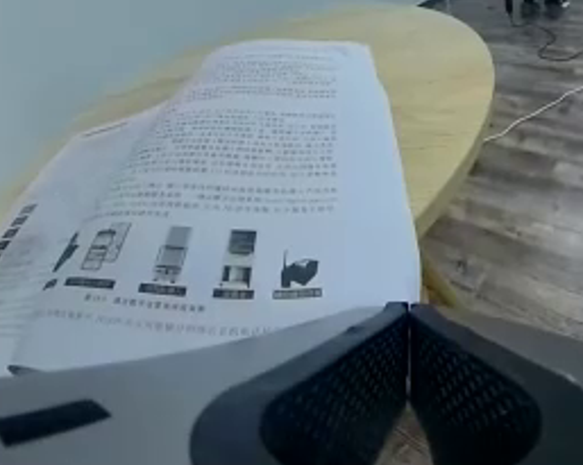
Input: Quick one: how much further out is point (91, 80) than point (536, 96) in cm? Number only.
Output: 22.9
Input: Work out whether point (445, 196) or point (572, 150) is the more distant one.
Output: point (572, 150)
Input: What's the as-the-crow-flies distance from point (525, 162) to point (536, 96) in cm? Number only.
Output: 48.4
